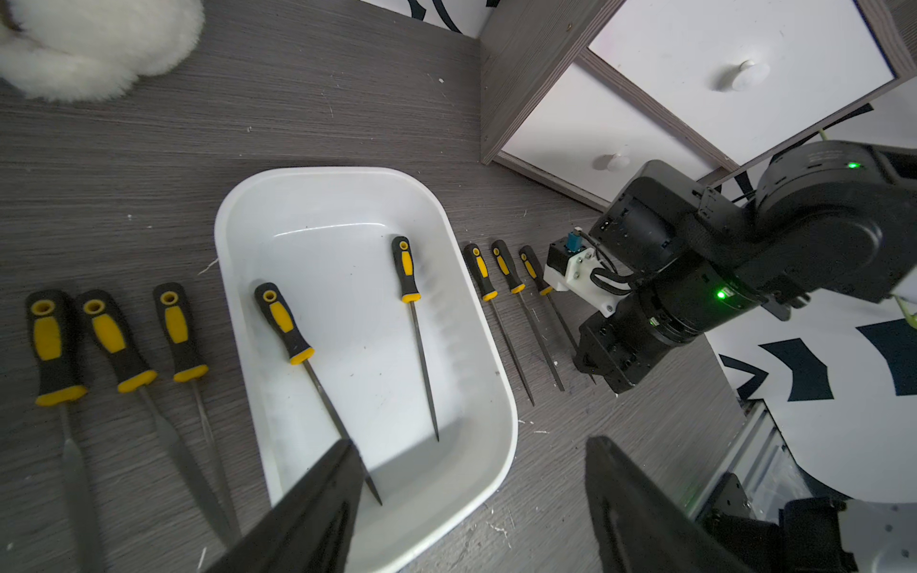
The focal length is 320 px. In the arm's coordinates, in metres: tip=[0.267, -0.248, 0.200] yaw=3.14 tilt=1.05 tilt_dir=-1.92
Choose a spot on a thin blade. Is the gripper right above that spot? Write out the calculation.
Thin blade: at (412, 303)
Going straight down, the gripper lands at: (341, 457)
Offset right in the picture ≈ 0.041 m
Offset up in the picture ≈ 0.120 m
Picture right, in the arm's axes = (cos(yaw), sin(yaw)) = (cos(3.14), sin(3.14)) = (-1.000, 0.002)
Picture up, in the arm's axes = (-sin(yaw), cos(yaw)) = (-0.002, -1.000)
Move = offset right · picture right + offset up · picture up = 0.041 · (-1.000, 0.002) + 0.120 · (-0.002, -1.000) = (-0.041, -0.120) m
New position = tip + move = (0.267, -0.248) + (-0.041, -0.120) = (0.226, -0.368) m
Length of the move = √((-0.041)² + (-0.120)²) = 0.127 m
Lined up (within 0.02 m)? 0.127 ≥ 0.02, so no
